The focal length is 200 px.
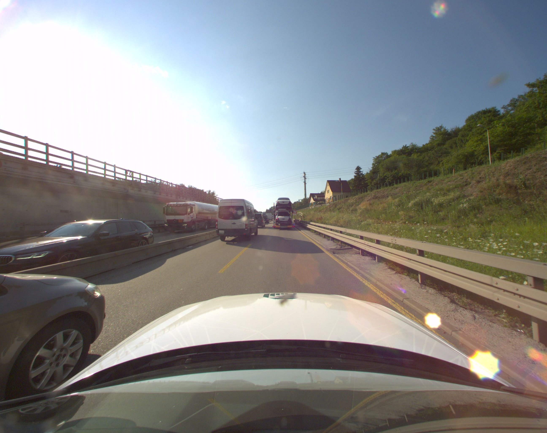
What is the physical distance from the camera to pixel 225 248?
9.85 m

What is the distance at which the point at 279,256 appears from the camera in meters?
7.74

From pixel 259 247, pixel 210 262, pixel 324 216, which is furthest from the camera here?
pixel 324 216

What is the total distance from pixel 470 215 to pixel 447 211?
5.41 feet

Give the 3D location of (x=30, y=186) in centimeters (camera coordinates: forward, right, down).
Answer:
(1318, -1589, -183)

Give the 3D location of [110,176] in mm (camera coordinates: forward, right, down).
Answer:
(18637, -15163, -3498)

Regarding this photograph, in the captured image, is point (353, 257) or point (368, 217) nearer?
point (353, 257)

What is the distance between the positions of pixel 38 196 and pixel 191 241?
473 inches

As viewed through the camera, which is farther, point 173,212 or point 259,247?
point 173,212

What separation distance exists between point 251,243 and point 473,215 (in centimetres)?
1411

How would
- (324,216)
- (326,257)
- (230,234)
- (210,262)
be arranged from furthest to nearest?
(324,216) > (230,234) > (326,257) > (210,262)

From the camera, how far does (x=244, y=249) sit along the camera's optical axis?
9641mm

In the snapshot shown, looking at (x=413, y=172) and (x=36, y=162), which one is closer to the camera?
(x=36, y=162)

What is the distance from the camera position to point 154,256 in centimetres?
810

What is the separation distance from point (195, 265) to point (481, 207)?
17.7 metres

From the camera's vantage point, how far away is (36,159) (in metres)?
13.0

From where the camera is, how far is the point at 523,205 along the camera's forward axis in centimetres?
1171

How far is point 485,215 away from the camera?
39.1 feet

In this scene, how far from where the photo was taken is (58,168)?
14.3m

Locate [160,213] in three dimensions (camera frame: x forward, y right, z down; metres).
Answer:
(28.11, -16.01, -0.24)

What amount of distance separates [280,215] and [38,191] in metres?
19.2

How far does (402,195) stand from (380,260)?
21721 millimetres

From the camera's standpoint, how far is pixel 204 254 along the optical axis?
8.57 meters
